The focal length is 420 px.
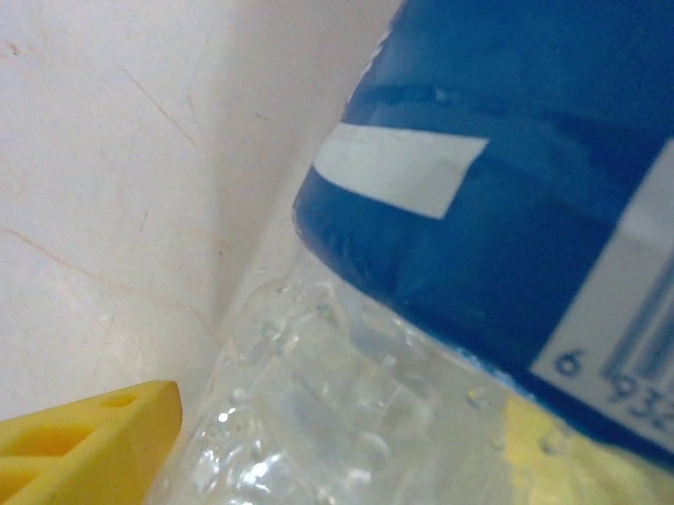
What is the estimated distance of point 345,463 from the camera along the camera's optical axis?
90 millimetres

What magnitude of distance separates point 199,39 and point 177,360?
0.250 ft

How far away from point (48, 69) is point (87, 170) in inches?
1.00

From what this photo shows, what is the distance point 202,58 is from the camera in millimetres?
97

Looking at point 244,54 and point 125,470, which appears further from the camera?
point 244,54

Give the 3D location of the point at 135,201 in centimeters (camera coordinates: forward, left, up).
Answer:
(9.7, 4.7, 1.2)

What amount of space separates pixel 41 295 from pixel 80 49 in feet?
0.193

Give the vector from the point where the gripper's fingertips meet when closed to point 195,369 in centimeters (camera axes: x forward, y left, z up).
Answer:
(0.3, 3.4, 0.6)

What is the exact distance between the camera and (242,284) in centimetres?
9.7

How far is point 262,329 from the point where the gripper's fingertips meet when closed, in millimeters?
24

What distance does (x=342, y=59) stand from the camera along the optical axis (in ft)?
0.319

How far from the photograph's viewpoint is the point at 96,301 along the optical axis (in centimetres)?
9.8

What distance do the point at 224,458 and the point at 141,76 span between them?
3.55 inches

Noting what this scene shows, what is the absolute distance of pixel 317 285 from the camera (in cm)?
9.5

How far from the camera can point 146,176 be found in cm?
9.6

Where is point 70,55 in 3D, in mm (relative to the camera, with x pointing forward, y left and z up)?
(96, 62, 46)

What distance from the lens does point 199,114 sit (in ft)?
0.316

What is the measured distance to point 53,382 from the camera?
0.323ft

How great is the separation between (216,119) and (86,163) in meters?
0.032

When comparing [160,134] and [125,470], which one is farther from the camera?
[160,134]

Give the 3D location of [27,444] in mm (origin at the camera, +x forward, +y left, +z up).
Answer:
(66, 49, -31)

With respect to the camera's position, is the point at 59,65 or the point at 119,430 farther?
the point at 59,65

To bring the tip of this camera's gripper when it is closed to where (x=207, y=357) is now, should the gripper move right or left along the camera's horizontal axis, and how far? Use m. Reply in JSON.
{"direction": "left", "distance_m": 0.031}

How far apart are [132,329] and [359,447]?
59mm
